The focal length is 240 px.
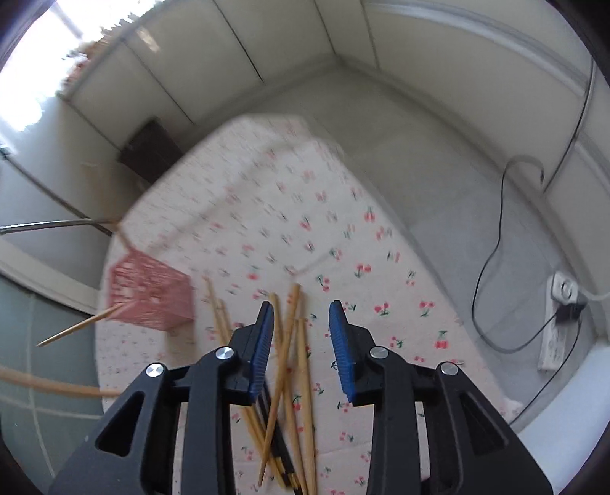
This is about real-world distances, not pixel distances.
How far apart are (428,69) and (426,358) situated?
0.73 metres

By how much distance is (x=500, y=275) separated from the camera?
374mm

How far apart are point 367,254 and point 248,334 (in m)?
0.17

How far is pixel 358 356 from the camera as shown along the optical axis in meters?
0.07

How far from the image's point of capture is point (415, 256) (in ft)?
0.73

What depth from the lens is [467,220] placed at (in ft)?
1.48

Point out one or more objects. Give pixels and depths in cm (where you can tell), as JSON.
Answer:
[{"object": "power strip", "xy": [561, 328]}, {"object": "pink holder", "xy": [151, 299], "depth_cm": 22.0}]

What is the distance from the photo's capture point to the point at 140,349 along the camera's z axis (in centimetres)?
29.6

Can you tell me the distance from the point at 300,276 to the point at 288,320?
0.162 ft

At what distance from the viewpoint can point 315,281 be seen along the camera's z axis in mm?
246

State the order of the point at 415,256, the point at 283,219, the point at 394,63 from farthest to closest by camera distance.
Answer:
the point at 394,63 > the point at 283,219 > the point at 415,256

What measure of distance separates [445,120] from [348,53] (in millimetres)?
584

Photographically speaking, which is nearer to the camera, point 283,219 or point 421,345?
point 421,345

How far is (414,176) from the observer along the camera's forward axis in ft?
1.80

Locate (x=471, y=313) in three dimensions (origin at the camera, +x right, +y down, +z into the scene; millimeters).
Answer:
(349, 125, 375)

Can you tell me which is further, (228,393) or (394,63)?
(394,63)

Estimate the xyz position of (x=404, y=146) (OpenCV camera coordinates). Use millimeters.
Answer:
(307, -311, 598)

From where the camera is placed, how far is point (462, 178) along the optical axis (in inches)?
19.46
